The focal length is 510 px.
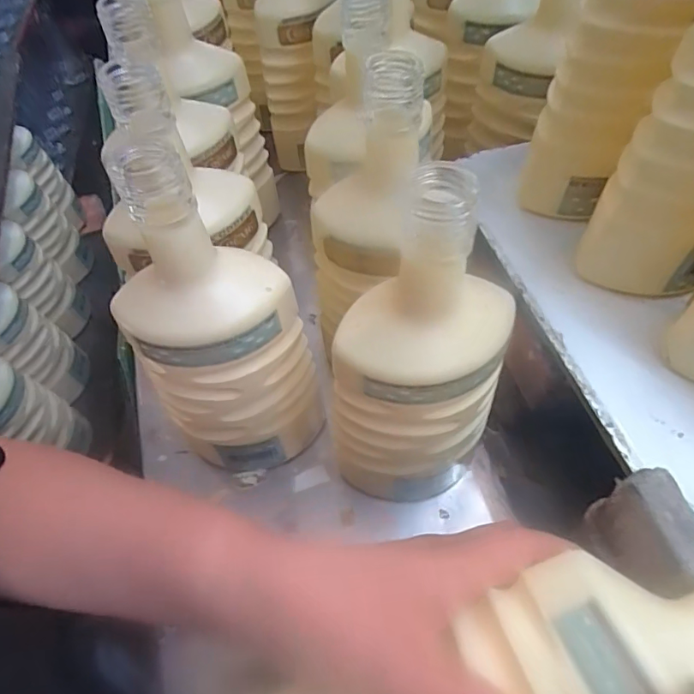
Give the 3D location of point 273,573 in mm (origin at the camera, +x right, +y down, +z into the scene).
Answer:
(-30, 94, 212)

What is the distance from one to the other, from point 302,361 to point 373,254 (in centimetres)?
8.5

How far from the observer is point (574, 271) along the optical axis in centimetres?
33.8

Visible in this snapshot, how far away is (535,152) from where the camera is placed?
1.137ft

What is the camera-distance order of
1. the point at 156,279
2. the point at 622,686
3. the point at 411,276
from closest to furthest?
the point at 622,686
the point at 411,276
the point at 156,279

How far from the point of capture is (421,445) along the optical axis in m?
0.30

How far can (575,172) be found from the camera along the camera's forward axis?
0.34 metres

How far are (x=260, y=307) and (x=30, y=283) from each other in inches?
22.02

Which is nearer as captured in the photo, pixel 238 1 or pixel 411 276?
pixel 411 276

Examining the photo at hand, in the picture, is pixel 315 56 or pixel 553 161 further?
pixel 315 56

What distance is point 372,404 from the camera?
0.900 feet

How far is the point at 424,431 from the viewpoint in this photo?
0.946 ft

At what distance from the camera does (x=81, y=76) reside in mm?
1113

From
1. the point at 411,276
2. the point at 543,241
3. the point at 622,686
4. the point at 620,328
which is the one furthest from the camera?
the point at 543,241

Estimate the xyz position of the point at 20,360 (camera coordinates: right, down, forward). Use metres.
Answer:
(-0.388, 0.016, 0.607)

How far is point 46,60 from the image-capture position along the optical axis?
107.5 centimetres

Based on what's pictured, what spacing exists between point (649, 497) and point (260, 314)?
20.4cm

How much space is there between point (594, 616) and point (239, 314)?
0.673 ft

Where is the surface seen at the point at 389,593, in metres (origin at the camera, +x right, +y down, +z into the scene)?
(0.017, 0.097, 0.201)

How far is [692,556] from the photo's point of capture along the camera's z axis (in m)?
0.21

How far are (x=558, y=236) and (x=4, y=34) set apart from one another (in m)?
0.94

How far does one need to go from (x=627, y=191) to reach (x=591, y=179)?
6.3 centimetres

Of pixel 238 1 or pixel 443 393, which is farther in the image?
pixel 238 1
